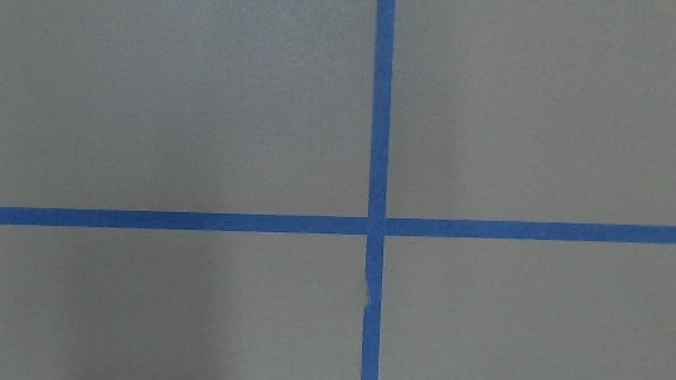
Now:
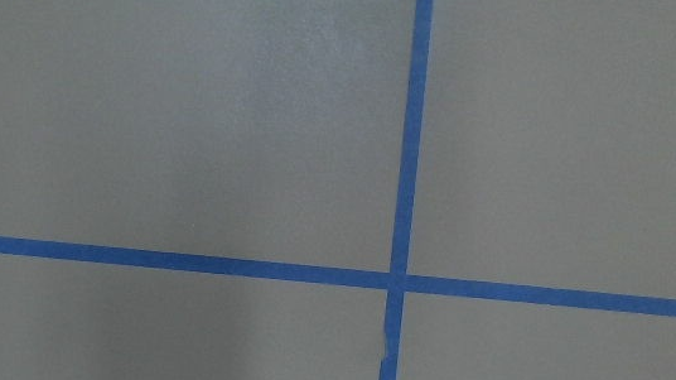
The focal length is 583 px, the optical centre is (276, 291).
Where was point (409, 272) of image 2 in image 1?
[388, 215]
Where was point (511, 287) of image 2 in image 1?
[494, 224]
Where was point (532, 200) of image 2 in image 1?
[513, 131]
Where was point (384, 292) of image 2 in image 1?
[363, 237]
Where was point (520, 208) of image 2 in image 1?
[500, 141]
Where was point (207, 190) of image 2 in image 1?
[172, 142]
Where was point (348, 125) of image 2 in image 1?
[316, 63]
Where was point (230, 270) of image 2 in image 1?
[202, 225]
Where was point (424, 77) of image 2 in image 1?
[393, 6]
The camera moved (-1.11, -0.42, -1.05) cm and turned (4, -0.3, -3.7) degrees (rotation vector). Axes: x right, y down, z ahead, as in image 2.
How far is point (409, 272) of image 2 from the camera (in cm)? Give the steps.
In image 1: (388, 215)
Lens distortion: small
With the camera's turn undone = (388, 215) rotated by (-4, 0.3, 3.7) degrees = (394, 263)
Disparity in x = 394 − 409 = -15 px
Pixels from centre = 394 − 276 = 118 px
Depth = (focal length × move right − pixels from centre × move ahead) / disparity = (583 × (-1.11) − 118 × (-1.05)) / (-15) = (-647.13 − (-123.9)) / (-15) = -523.23 / (-15) = 34.9 cm
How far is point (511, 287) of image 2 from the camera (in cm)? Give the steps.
In image 1: (494, 224)
Lens distortion: small
With the camera's turn undone = (494, 224) rotated by (-4, 0.3, 3.7) degrees = (499, 279)
Disparity in x = 499 − 511 = -12 px
Pixels from centre = 499 − 276 = 223 px
Depth = (focal length × move right − pixels from centre × move ahead) / disparity = (583 × (-1.11) − 223 × (-1.05)) / (-12) = (-647.13 − (-234.15)) / (-12) = -412.98 / (-12) = 34.4 cm
